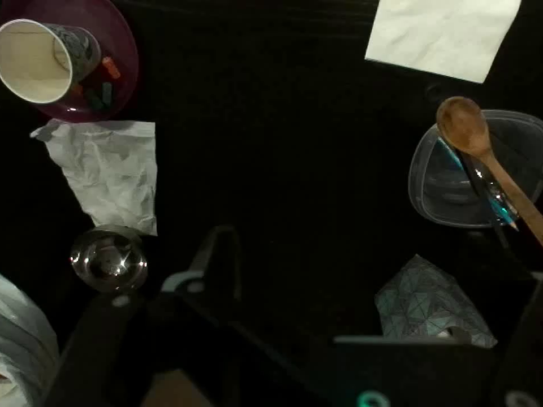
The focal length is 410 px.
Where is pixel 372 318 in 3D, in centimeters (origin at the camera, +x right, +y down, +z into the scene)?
(18.3, 21.0, 75.7)

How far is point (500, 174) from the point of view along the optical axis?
19.91 inches

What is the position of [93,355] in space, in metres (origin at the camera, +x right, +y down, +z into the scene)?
(-0.038, 0.032, 0.088)

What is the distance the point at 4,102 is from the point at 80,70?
0.208 metres

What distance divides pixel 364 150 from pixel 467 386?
549 millimetres

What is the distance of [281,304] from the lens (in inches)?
29.65

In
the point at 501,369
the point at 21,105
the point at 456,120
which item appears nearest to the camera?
the point at 501,369

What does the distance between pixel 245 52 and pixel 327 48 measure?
0.355 ft

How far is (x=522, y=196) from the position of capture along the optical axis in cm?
52.7

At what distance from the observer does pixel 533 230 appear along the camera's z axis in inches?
21.91

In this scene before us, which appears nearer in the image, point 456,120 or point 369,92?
point 456,120

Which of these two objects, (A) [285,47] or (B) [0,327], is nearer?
(A) [285,47]

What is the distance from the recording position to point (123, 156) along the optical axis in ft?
2.034

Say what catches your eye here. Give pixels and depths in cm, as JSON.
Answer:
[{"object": "spoon", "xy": [468, 130], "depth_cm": 47.9}]

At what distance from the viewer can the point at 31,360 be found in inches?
25.56

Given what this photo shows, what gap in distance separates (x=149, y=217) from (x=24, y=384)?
30.5 centimetres

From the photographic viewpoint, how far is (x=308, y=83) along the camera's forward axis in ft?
1.872

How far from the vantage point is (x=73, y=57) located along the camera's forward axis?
1.458 feet
